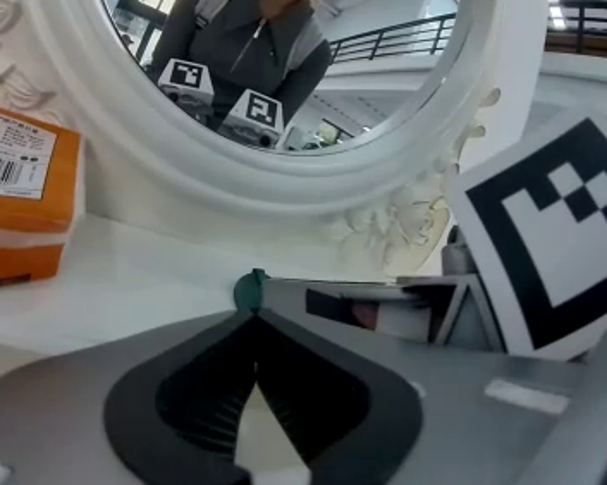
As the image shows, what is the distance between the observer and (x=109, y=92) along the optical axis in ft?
0.377

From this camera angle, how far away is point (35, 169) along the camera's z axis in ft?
0.263

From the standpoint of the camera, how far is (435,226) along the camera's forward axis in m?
0.363

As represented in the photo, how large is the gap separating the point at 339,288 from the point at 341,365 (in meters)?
0.051

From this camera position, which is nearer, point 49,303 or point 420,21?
point 49,303

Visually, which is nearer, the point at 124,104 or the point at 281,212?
the point at 124,104

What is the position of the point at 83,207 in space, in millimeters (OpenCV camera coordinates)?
(-103, -13, 95)

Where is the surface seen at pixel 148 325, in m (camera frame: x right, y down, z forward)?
(-0.078, 0.047, 0.121)

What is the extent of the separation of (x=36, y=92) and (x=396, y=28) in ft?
15.625

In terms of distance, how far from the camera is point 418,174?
295 millimetres

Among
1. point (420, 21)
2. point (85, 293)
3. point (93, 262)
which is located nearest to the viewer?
point (85, 293)

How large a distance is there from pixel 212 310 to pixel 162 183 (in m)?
0.098

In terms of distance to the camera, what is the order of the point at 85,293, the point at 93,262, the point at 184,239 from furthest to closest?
the point at 184,239 → the point at 93,262 → the point at 85,293

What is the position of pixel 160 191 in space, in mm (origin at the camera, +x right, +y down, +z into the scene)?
(-109, -36, 176)

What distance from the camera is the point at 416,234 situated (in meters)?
0.327

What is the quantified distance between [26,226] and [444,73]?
1.387 feet

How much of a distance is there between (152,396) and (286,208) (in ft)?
0.608

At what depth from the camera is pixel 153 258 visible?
0.170 metres

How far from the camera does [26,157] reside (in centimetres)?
7.9

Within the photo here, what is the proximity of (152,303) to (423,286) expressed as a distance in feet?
0.448

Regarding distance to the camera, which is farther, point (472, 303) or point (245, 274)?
point (245, 274)

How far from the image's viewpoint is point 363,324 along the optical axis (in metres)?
0.113

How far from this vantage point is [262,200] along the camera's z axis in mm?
209
